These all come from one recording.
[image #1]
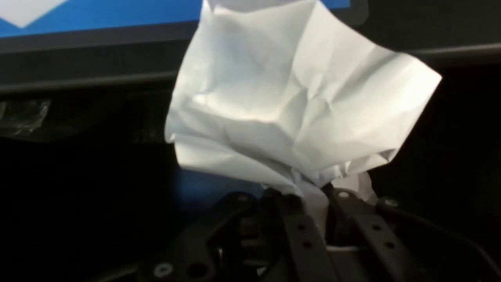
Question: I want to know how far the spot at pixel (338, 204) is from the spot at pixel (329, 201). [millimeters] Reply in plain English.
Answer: The real-world distance between the spot at pixel (338, 204) and the spot at pixel (329, 201) is approximately 8 millimeters.

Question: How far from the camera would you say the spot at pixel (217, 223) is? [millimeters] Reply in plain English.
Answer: The spot at pixel (217, 223) lies at roughly 104 millimeters from the camera.

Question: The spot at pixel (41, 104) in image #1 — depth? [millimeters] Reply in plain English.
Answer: Along the camera's viewing axis, the spot at pixel (41, 104) in image #1 is 299 millimeters out.

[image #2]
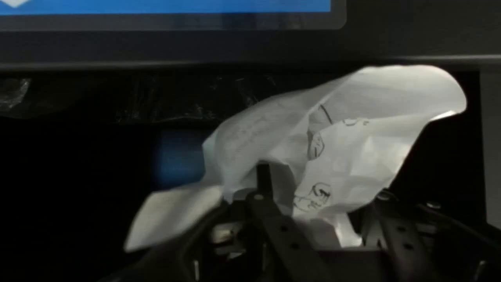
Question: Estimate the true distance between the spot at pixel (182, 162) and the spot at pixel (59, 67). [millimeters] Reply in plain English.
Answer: The vector from the spot at pixel (182, 162) to the spot at pixel (59, 67) has a length of 545 millimeters.

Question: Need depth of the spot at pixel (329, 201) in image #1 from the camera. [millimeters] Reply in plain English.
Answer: The distance between the camera and the spot at pixel (329, 201) in image #1 comes out to 126 millimeters.

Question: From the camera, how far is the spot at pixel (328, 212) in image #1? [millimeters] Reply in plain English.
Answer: The spot at pixel (328, 212) in image #1 lies at roughly 125 millimeters from the camera.

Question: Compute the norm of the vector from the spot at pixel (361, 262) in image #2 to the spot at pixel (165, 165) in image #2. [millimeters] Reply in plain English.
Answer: The spot at pixel (165, 165) in image #2 lies at a distance from the spot at pixel (361, 262) in image #2 of about 621 millimeters.

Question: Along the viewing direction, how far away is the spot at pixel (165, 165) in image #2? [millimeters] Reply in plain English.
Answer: The spot at pixel (165, 165) in image #2 has a depth from the camera of 661 millimeters.

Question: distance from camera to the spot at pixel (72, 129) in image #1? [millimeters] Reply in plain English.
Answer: Seen from the camera, the spot at pixel (72, 129) in image #1 lies at a depth of 369 millimeters.

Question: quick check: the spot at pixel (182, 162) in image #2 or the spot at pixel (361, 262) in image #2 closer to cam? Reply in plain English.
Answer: Of the spot at pixel (182, 162) in image #2 and the spot at pixel (361, 262) in image #2, the one in front from the camera's view is the spot at pixel (361, 262) in image #2.

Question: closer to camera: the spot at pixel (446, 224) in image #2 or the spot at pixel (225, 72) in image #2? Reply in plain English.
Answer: Checking the spot at pixel (446, 224) in image #2 against the spot at pixel (225, 72) in image #2, the one with less depth is the spot at pixel (446, 224) in image #2.

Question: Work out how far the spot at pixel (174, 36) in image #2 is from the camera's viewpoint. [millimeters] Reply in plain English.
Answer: The camera is separated from the spot at pixel (174, 36) in image #2 by 124 millimeters.

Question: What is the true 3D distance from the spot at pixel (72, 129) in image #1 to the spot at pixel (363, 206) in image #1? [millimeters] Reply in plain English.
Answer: The spot at pixel (363, 206) in image #1 lies at a distance from the spot at pixel (72, 129) in image #1 of about 377 millimeters.

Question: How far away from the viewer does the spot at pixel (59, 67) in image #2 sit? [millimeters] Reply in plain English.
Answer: The z-distance from the camera to the spot at pixel (59, 67) in image #2 is 128 millimeters.

